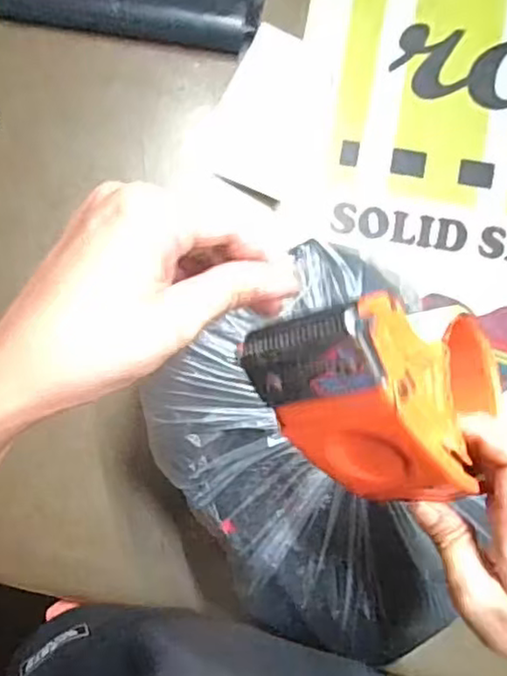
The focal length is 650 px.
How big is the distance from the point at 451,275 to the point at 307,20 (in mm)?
289

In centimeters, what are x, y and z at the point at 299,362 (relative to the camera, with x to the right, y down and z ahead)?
(1.7, 1.2, 27.5)

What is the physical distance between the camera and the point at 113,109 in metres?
0.67

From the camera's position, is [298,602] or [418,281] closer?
[298,602]

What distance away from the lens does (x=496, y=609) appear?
30.4 centimetres

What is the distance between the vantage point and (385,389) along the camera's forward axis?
269mm

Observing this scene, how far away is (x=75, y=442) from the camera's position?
61.4cm

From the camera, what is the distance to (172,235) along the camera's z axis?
9.23 inches

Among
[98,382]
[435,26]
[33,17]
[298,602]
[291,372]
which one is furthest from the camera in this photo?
[435,26]

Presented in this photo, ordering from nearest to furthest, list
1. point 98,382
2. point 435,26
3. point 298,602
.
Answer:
point 98,382
point 298,602
point 435,26

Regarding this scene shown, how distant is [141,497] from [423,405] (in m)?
0.39

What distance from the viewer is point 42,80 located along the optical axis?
660 millimetres

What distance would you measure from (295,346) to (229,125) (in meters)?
0.47

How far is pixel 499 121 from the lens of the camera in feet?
2.38

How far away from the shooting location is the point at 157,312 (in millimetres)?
237

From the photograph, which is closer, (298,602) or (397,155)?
(298,602)

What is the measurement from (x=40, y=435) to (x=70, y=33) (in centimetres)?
39.4

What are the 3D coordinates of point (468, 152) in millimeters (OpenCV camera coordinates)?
(202, -173, 715)

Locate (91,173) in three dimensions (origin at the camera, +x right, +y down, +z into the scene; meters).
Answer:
(-0.163, -0.159, 0.659)

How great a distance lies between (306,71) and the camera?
711 millimetres

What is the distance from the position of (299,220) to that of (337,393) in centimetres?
42.3

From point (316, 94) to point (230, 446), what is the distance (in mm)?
400

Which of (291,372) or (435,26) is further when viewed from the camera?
(435,26)
